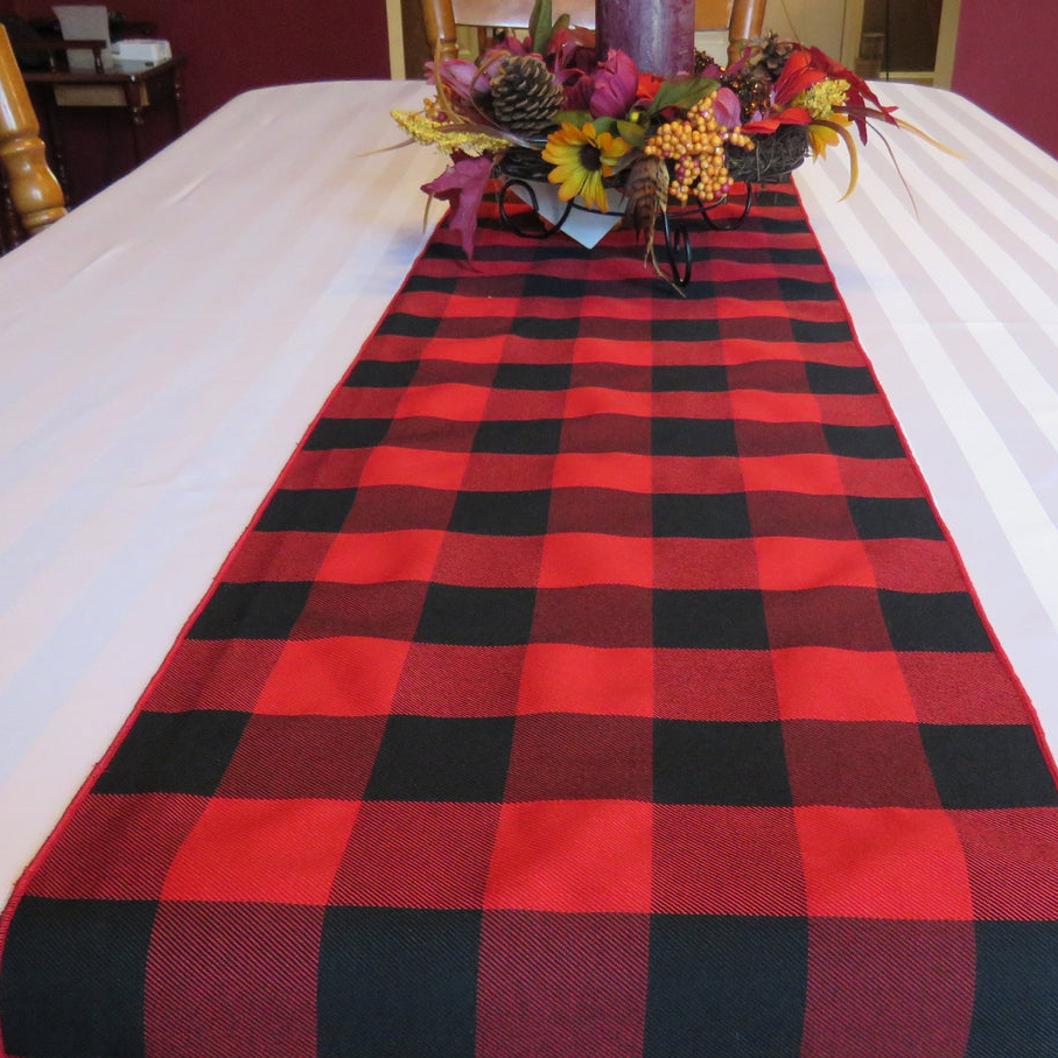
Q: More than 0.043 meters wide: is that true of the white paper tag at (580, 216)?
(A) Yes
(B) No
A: (A) Yes
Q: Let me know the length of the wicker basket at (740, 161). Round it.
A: 0.3 meters
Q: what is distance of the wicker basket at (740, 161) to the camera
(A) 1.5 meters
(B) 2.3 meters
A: (A) 1.5 meters
